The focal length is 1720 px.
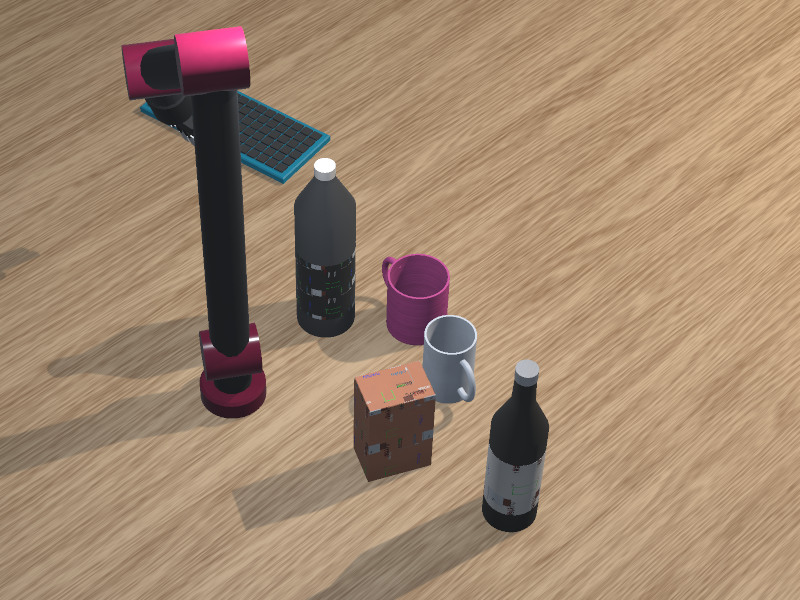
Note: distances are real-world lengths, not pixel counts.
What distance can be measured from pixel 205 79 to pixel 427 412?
0.590 m

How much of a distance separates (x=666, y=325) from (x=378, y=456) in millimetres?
531

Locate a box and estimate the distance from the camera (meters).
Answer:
(393,420), 2.315 meters

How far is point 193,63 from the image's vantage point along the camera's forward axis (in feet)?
6.503

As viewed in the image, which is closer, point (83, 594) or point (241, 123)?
point (83, 594)

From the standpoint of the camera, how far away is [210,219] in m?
2.188

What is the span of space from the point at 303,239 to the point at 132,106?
2.038 ft

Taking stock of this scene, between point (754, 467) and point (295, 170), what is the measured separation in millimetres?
891

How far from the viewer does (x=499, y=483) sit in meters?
2.278

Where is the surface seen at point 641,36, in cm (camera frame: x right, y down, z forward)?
(43.2, -47.1, 308.1)

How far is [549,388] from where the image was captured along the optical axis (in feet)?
8.277

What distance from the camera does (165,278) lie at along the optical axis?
2.650m

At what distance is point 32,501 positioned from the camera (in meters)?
2.362

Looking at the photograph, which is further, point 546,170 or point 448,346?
point 546,170

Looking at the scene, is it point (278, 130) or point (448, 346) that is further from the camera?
point (278, 130)

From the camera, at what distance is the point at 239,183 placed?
216.0cm

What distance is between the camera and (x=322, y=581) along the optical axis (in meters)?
2.287

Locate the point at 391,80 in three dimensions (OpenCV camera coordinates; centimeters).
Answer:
(-1.5, -38.0, 298.0)
